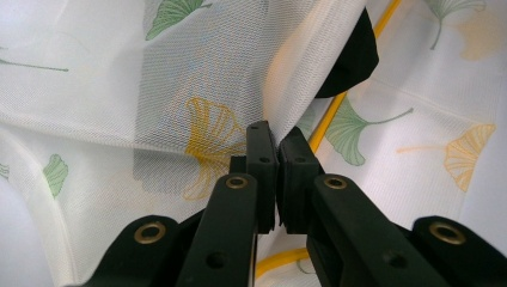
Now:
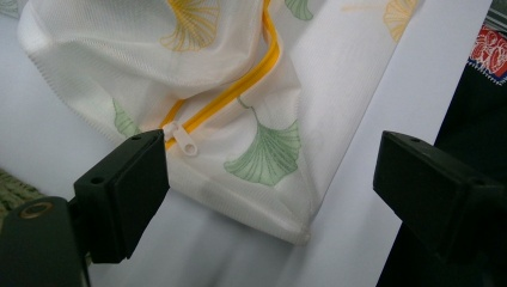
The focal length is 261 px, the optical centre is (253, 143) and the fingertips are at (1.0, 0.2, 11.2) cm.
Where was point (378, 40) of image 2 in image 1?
[441, 190]
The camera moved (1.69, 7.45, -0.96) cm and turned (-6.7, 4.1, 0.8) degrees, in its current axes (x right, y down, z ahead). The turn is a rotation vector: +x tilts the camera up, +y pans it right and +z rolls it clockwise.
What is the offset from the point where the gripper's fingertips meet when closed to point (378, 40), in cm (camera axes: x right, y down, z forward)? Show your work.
In image 1: (441, 190)
Lens distortion: small
Without the rotation = (441, 190) rotated by (6.7, -4.1, -0.8) degrees = (412, 155)
Parallax in y = 155 - 40 = 115 px
Pixels from centre = 155 - 143 = 12 px
Depth = (focal length * move down - pixels from centre * move ahead) / parallax = (261 * 7.45 - 12 * (-0.96)) / 115 = (1944.45 - (-11.52)) / 115 = 1955.97 / 115 = 17.0 cm
Right of the camera = (x - centre x) * depth / focal length = (378 - 253) * 17.0 / 261 = 8.1 cm
Down from the camera = (y - centre y) * depth / focal length = (40 - 143) * 17.0 / 261 = -6.7 cm
From the fingertips = (right, down, depth) - fingertips = (8.1, -6.7, 17.0) - (1.0, 0.2, 11.2) = (7.1, -6.9, 5.8) cm
Between the fingers? no
